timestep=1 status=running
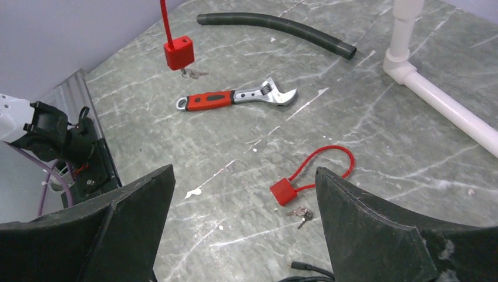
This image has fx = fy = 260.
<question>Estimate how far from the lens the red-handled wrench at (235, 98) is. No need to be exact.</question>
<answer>approx. 50 centimeters</answer>
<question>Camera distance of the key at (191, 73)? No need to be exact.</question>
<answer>approx. 58 centimeters</answer>
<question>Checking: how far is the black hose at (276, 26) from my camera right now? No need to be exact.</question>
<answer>approx. 56 centimeters</answer>
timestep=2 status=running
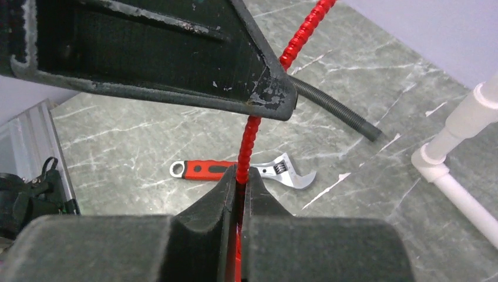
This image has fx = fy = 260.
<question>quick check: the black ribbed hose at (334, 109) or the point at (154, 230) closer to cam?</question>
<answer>the point at (154, 230)</answer>
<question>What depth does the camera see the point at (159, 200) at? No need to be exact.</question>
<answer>approx. 45 centimeters</answer>
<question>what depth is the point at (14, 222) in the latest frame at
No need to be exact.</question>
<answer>approx. 36 centimeters</answer>
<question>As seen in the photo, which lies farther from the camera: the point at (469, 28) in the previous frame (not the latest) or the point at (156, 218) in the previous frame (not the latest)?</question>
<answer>the point at (469, 28) in the previous frame (not the latest)</answer>
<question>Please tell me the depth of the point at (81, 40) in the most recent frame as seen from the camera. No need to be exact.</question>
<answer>approx. 7 centimeters</answer>
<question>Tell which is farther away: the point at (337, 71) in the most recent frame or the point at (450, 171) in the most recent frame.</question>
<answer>the point at (337, 71) in the most recent frame</answer>
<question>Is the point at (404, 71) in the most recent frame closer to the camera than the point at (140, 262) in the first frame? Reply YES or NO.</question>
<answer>NO</answer>
